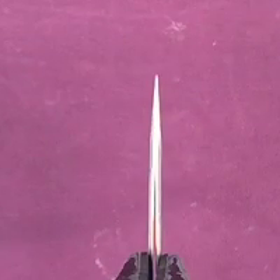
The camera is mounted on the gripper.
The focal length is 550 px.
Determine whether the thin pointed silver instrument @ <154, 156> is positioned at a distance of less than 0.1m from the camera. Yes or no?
No.
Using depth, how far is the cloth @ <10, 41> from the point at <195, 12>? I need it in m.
0.066m.
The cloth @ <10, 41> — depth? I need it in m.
0.197m.
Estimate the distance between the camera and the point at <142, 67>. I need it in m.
0.201m.
